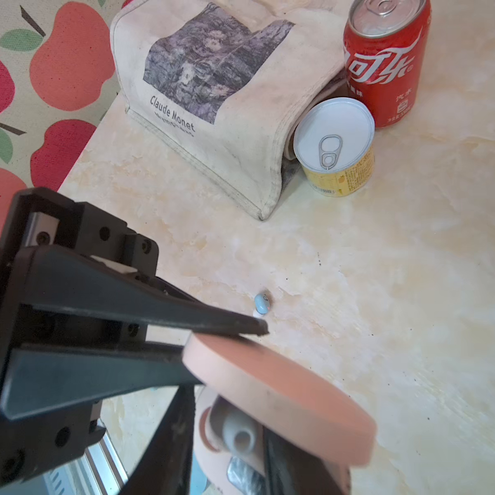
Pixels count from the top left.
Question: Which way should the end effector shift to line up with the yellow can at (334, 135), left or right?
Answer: My answer: right.

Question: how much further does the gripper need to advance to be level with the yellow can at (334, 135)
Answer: Approx. 221 millimeters.

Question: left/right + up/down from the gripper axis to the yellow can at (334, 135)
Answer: Go 104 millimeters to the right and 52 millimeters up.

